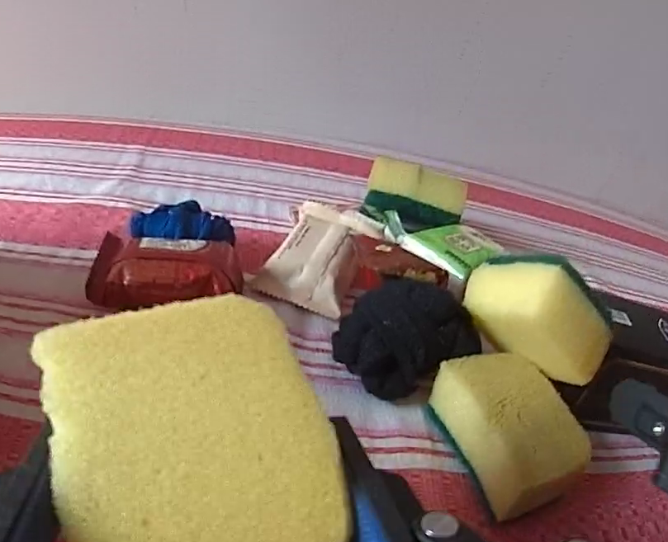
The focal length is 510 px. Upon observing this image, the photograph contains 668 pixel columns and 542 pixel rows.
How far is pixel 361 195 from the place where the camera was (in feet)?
1.372

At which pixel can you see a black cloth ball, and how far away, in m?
(401, 337), 0.227 m

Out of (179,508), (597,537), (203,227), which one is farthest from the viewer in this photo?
(203,227)

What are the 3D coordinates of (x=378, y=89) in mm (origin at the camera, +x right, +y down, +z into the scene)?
(53, -184, 497)

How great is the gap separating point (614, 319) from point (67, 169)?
38.1 cm

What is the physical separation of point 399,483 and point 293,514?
0.021 meters

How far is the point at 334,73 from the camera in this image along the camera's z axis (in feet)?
1.572

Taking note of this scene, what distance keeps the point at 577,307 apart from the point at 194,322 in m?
0.154

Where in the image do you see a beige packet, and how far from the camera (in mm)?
(315, 263), 283 mm

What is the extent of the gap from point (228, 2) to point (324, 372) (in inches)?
14.04

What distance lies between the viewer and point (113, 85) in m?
0.437

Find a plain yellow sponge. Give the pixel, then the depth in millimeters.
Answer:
[191, 461], 90 millimeters

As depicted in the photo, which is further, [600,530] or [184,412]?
[600,530]

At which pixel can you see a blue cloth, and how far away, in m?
(182,222), 0.269 m

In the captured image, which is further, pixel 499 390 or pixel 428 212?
pixel 428 212

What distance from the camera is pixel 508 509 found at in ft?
0.577

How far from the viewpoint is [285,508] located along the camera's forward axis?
0.292 ft

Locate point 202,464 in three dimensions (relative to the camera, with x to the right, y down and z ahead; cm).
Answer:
(-2.4, 3.8, 9.0)

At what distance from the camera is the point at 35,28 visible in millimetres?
381

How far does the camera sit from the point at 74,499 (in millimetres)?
78

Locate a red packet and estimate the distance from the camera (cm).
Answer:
(166, 275), 22.9 cm

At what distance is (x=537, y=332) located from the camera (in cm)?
20.4
